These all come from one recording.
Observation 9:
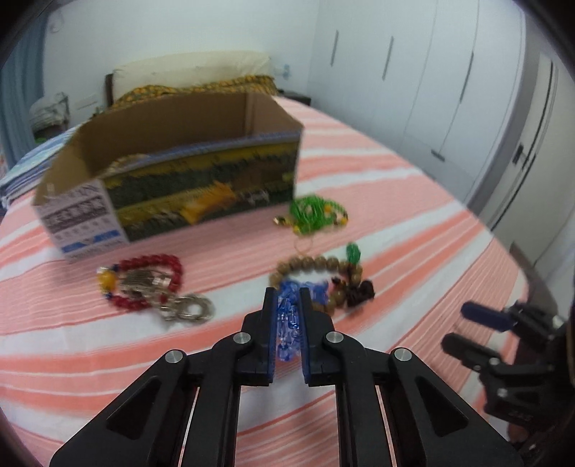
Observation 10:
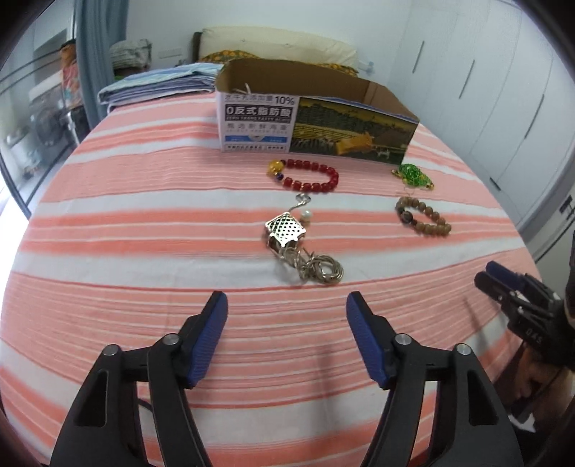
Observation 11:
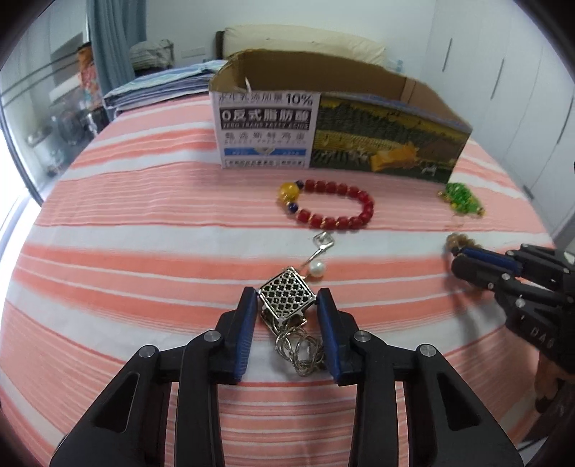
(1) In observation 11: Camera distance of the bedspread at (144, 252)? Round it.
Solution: 14cm.
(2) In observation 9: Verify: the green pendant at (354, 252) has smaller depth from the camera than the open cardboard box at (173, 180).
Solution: No.
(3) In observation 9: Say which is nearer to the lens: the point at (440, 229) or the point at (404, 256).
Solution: The point at (404, 256).
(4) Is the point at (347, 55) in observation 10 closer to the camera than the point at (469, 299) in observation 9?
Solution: No.
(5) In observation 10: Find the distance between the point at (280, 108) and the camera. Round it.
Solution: 22cm.
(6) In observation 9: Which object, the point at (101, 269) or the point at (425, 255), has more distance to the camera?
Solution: The point at (425, 255).
